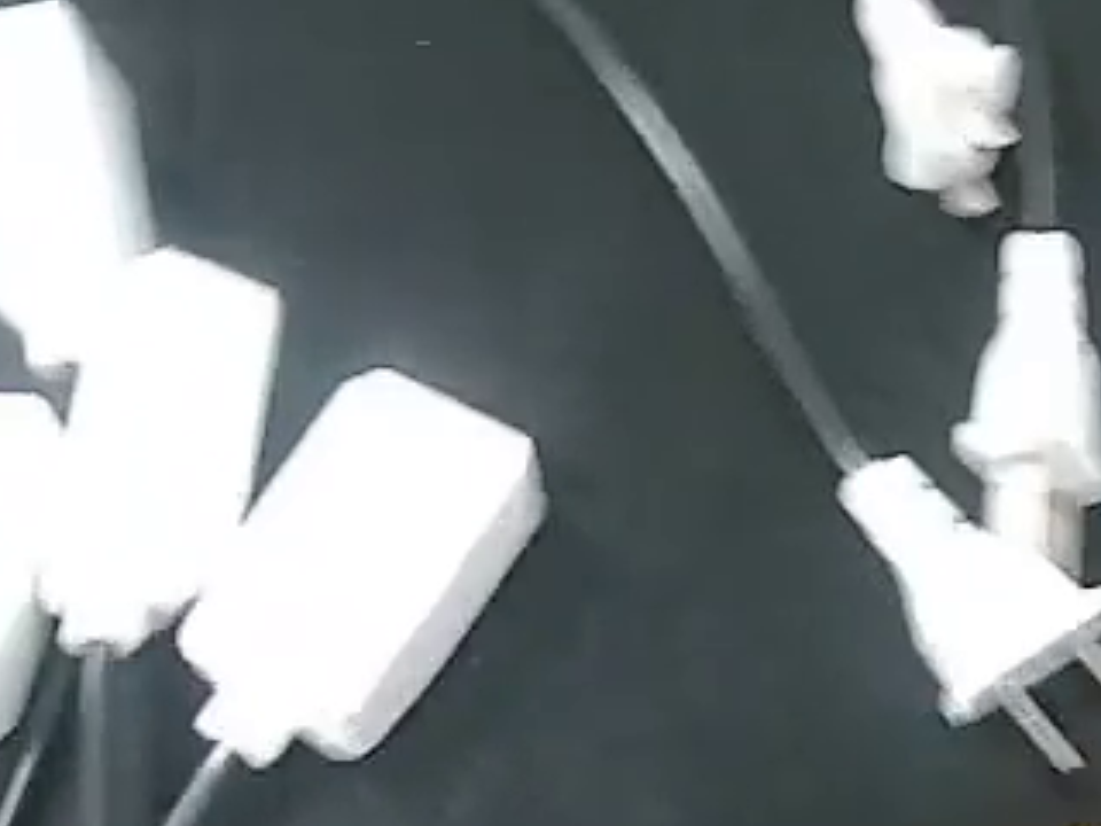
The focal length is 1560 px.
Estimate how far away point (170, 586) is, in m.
0.220
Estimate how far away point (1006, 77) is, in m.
0.268
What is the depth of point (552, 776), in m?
0.221
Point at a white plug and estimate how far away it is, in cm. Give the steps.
Location: (400, 511)
Endpoints: (235, 747), (471, 408)
Size in the image = sqrt((471 - 235)**2 + (747 - 408)**2) = 413 px
Real size ~ 5.8 cm
Distance from the camera = focal length * real size / size in the image = 1560 * 5.8 / 413 = 21.9 cm
